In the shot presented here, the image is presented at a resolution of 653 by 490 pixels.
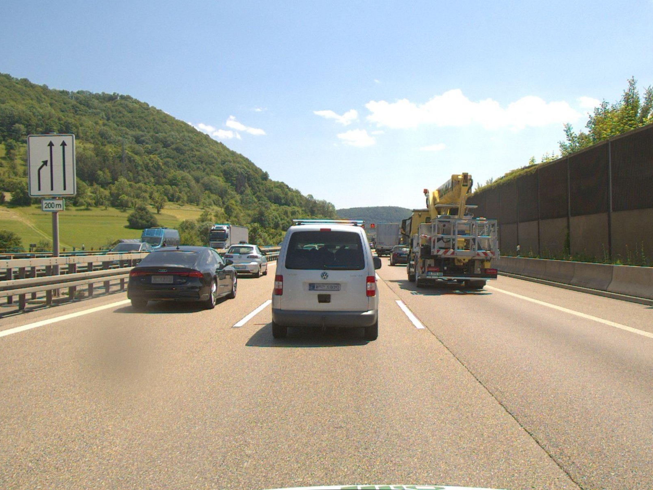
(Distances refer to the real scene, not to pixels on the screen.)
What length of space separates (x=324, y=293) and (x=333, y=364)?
1772 mm

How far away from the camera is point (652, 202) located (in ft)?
73.5

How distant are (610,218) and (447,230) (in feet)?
26.0

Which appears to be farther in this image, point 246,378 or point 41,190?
point 41,190

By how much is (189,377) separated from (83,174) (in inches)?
481

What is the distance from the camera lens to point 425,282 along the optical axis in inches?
912

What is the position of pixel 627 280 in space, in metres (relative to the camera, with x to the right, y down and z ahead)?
(9.26, 1.04, 19.85)

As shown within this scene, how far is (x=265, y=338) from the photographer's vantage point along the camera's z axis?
35.5 feet

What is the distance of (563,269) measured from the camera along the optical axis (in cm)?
2580

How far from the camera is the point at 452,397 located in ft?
21.6

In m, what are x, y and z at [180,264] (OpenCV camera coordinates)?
(-3.19, 0.41, 14.56)

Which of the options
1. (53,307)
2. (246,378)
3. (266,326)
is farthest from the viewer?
(53,307)

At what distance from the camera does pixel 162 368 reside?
8213mm

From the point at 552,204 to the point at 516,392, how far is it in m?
28.3

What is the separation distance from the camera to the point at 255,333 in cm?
1147

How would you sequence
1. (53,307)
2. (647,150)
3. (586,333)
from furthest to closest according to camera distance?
(647,150) → (53,307) → (586,333)

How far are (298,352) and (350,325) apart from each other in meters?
0.91

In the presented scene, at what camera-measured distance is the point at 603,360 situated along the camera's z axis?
8.68 metres

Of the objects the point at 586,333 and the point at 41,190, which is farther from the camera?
the point at 41,190

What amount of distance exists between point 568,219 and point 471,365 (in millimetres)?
24628

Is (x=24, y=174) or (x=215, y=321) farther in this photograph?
(x=24, y=174)

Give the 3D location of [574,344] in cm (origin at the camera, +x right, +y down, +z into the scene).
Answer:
(383, 147, 1004)

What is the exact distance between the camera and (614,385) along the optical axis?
7155 mm
